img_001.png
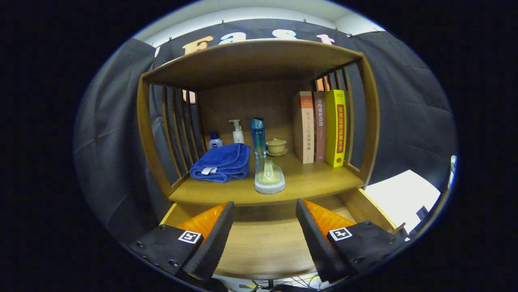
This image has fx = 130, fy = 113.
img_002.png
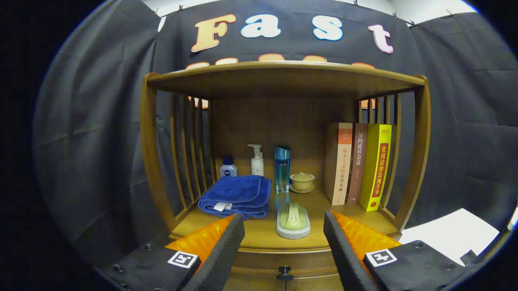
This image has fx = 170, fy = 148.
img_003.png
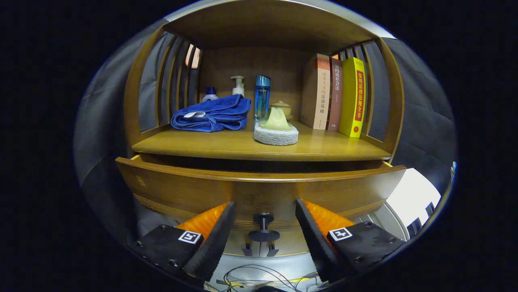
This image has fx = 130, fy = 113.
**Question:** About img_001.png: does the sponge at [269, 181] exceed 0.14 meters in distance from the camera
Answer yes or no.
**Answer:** Yes

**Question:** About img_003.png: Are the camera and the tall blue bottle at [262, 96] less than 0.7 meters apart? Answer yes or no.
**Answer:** Yes

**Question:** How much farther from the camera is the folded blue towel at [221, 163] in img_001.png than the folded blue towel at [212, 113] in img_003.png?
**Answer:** 0.121 meters

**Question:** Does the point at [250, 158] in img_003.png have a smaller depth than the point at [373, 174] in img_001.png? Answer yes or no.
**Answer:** Yes

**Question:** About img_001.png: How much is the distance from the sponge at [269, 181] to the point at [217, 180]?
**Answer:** Roughly 0.170 meters

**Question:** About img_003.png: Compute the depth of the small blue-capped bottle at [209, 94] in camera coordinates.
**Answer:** Roughly 0.417 meters

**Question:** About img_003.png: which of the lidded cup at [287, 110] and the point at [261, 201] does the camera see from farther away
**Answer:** The lidded cup at [287, 110]

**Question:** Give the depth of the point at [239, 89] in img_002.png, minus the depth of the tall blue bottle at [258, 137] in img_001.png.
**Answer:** -0.103 meters

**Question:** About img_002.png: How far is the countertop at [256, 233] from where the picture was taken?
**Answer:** Roughly 0.355 meters

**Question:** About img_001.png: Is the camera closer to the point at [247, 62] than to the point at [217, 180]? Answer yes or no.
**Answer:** Yes

